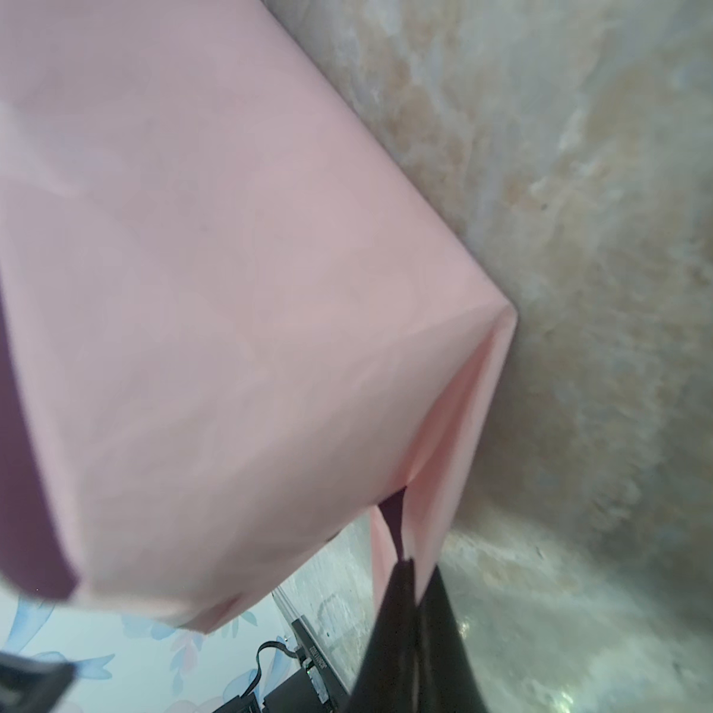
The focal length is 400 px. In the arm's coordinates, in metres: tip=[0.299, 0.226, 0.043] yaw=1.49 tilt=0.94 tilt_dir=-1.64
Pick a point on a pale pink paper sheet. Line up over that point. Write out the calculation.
Pale pink paper sheet: at (150, 218)
Going straight down, the gripper lands at: (500, 519)
Error right in the image: about -0.025 m
Error up in the image: about 0.077 m
Image right, in the arm's axes = (cos(yaw), sin(yaw)) = (cos(1.49), sin(1.49)) = (0.081, 0.997)
Image up, in the arm's axes = (-sin(yaw), cos(yaw)) = (-0.997, 0.081)
Move = error right * image right + error up * image up = -0.025 * (0.081, 0.997) + 0.077 * (-0.997, 0.081) = (-0.079, -0.019) m
Target = tip + move = (0.299, 0.226) + (-0.079, -0.019) = (0.220, 0.207) m
Length of the move = sqrt((-0.079)^2 + (-0.019)^2) = 0.081 m
Lined up already (within 0.02 m)? 0.081 >= 0.02, so no
